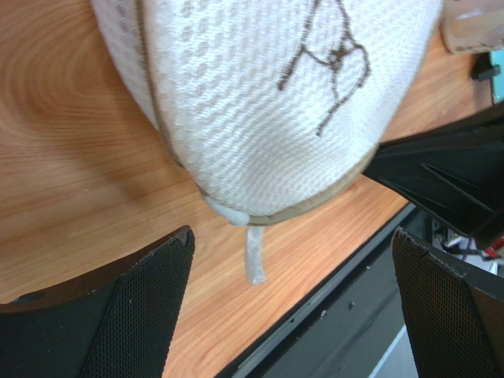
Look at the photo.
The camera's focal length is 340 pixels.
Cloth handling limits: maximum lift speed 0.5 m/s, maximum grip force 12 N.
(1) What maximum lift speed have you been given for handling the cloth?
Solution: 0.5 m/s
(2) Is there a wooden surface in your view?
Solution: Yes, there is
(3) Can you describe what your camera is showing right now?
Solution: Black gripper fingers are near a white textured fabric item with dark line markings and a small strip hanging from its edge, above a wood-grain surface with a dark strip and some clutter beyond it.
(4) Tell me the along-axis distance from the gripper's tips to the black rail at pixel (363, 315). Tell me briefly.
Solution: Looks like 0.04 m.
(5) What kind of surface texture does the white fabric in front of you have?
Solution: A bumpy, waffle-like weave
